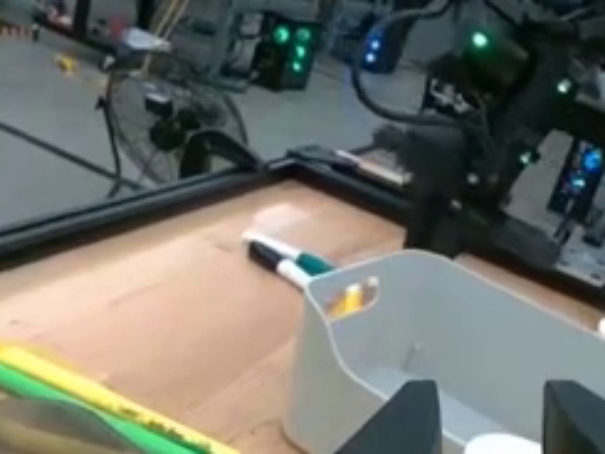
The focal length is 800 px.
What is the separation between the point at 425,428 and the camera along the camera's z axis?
87mm

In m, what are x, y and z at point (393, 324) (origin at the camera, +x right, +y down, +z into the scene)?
(0.057, 0.059, 0.481)

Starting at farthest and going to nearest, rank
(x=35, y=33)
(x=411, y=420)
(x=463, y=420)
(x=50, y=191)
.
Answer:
(x=35, y=33) → (x=50, y=191) → (x=463, y=420) → (x=411, y=420)

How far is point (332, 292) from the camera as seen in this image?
16.74 inches

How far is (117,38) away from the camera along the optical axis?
3.824 metres

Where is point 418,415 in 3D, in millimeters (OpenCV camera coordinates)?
(14, 22, 91)

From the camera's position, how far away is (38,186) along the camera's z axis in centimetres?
255.5

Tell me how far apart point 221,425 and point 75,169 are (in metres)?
2.455

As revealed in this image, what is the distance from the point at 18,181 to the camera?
2.545 m

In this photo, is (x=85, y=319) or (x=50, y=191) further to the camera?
(x=50, y=191)

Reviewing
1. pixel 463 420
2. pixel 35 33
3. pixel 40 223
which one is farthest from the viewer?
pixel 35 33

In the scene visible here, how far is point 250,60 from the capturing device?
381.1cm

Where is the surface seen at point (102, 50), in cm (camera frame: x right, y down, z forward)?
(-88.6, -79.4, 381.9)

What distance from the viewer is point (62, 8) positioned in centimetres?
385.5

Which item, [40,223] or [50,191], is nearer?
[40,223]

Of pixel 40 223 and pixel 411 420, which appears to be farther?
pixel 40 223

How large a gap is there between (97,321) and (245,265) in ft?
0.486

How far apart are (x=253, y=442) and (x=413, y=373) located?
5.11 inches

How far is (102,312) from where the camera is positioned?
483mm

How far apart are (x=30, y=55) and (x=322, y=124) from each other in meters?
1.383

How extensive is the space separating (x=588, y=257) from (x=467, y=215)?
21.7cm

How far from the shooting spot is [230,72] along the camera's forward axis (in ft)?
12.298

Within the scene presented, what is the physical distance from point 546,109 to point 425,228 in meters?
0.131
